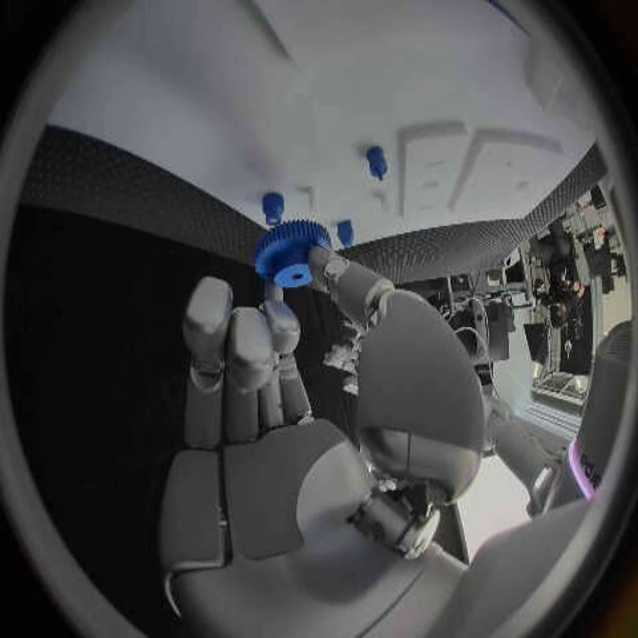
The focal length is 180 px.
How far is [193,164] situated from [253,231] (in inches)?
4.68

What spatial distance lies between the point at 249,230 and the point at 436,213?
9.53 inches

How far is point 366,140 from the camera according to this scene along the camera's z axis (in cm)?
10.3

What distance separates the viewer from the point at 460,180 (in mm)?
121

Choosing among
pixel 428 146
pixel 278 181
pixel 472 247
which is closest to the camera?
pixel 428 146

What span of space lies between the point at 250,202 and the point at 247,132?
7.3cm

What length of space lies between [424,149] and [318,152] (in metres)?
0.08

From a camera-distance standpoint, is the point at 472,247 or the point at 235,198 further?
the point at 472,247

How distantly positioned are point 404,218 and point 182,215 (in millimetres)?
265

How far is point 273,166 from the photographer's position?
4.81 inches

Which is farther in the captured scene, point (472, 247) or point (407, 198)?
point (472, 247)

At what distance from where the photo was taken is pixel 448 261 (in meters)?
0.38

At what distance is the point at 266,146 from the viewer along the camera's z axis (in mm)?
104

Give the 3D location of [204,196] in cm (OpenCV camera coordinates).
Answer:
(-10.3, -9.2, 13.6)

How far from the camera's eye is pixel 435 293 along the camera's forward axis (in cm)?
119.0

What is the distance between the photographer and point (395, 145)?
0.10m

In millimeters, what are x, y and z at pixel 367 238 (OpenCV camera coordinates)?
(84, -99, 263)

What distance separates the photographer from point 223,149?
9.7cm

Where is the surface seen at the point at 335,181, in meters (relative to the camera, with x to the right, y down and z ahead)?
(0.020, -0.099, 0.146)

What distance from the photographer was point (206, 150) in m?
0.09

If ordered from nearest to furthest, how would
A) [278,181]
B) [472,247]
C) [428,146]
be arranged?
[428,146] < [278,181] < [472,247]

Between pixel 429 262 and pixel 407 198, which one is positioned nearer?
pixel 407 198

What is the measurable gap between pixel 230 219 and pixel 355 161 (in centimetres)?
14.2
